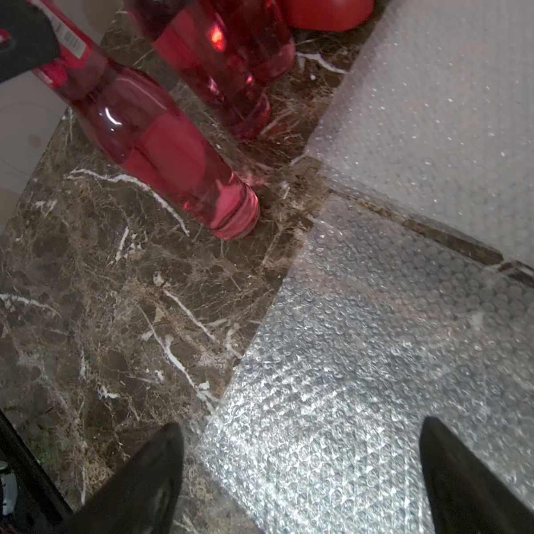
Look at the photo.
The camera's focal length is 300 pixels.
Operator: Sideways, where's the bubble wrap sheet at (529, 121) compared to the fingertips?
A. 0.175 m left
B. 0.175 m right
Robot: B
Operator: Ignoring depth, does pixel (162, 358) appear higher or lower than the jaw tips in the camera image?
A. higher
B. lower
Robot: A
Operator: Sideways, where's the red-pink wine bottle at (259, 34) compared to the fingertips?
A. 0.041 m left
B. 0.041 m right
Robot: A
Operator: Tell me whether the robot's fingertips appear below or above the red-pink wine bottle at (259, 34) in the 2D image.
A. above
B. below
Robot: B
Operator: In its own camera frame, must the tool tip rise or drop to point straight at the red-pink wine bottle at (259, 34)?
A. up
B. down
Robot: A
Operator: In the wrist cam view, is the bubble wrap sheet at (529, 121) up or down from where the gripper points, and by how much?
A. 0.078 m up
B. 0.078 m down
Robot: A
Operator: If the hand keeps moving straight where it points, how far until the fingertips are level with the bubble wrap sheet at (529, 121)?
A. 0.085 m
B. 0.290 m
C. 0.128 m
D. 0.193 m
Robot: D
